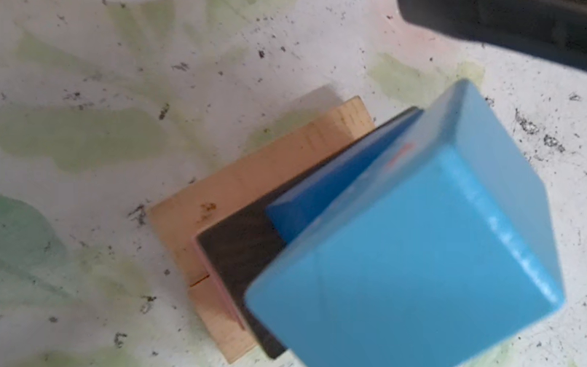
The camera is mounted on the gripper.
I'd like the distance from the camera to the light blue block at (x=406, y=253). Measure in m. The image puts the light blue block at (x=406, y=253) at a depth of 0.064 meters.
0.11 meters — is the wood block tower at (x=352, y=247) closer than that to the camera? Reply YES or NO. YES
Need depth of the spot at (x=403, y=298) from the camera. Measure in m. The spot at (x=403, y=298) lies at roughly 0.067 meters from the camera.
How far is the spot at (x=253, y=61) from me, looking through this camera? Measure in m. The distance between the lens and the spot at (x=253, y=61) is 0.181 meters.
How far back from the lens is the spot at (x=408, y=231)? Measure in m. The image puts the spot at (x=408, y=231) at a depth of 0.063 meters.
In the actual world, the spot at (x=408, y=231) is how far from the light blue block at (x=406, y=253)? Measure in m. The Euclidean distance from the spot at (x=408, y=231) to the light blue block at (x=406, y=253) measures 0.003 meters.
